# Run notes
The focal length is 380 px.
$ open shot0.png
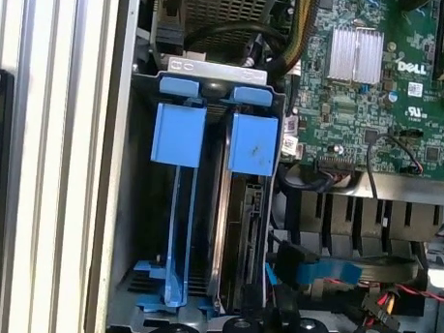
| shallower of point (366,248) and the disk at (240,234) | the disk at (240,234) |
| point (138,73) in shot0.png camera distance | 17.3 cm |
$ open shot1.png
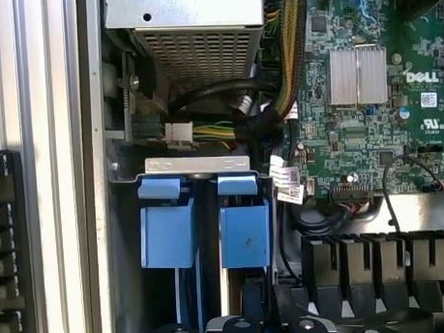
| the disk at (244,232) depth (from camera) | 16.2 cm |
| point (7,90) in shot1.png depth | 32.5 cm |
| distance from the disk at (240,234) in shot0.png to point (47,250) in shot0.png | 21.6 cm |
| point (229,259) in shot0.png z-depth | 18.0 cm |
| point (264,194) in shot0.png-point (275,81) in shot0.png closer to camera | point (264,194) in shot0.png |
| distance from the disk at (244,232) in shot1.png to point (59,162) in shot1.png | 22.2 cm |
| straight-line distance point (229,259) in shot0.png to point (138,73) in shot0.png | 9.5 cm |
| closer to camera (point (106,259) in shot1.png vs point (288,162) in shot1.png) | point (106,259) in shot1.png |
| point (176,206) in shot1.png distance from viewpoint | 16.3 cm |
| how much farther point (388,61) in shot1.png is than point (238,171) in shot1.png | 13.6 cm |
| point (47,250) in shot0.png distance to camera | 32.3 cm |
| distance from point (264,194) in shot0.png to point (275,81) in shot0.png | 10.1 cm |
